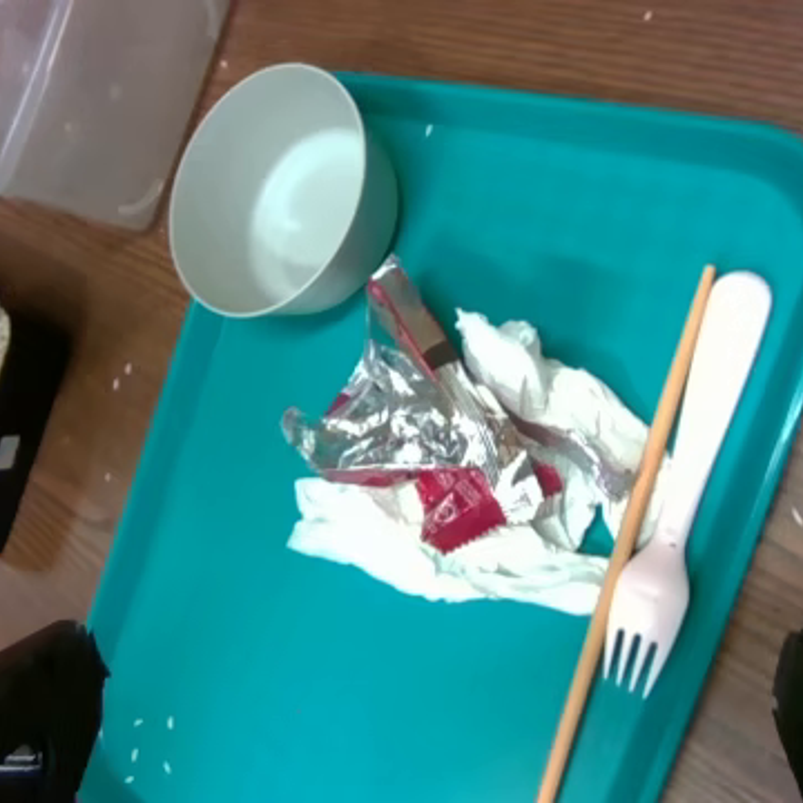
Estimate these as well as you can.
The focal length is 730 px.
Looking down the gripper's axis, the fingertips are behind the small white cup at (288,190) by 0.318 meters.
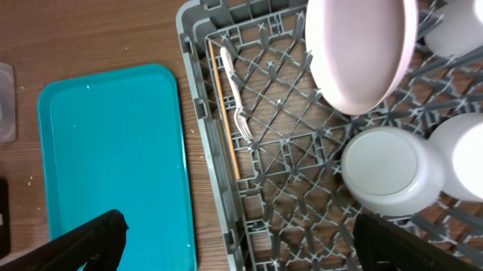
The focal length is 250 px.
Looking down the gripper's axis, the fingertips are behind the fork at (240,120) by 0.316 meters.
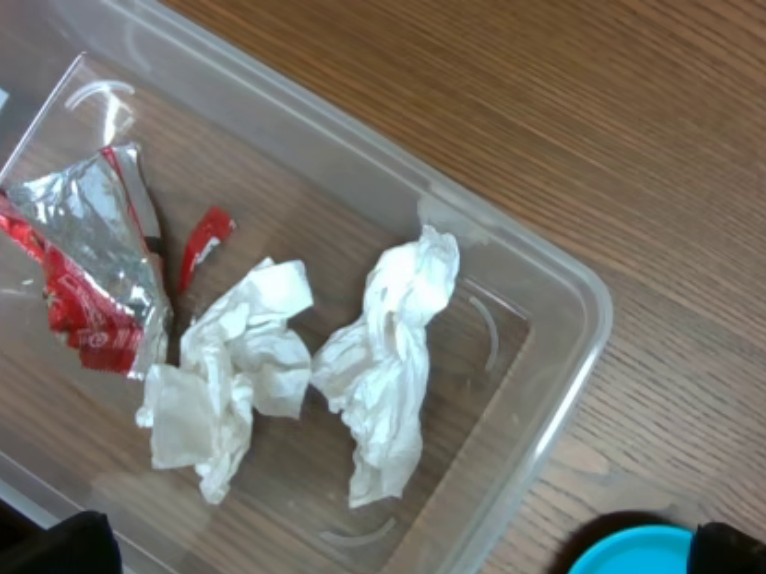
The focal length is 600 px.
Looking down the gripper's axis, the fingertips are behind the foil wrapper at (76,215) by 0.235 meters.
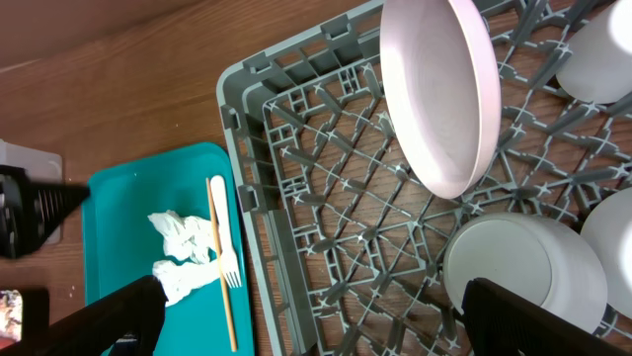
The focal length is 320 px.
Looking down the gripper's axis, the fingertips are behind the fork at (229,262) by 0.277 meters.
